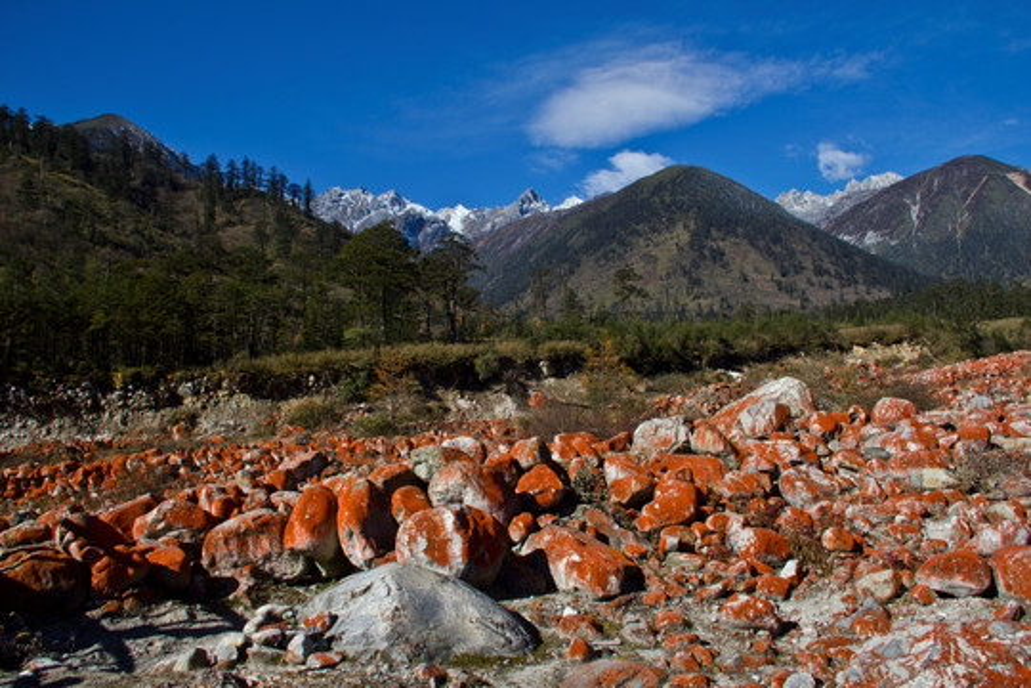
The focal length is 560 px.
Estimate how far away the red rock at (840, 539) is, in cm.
574.2
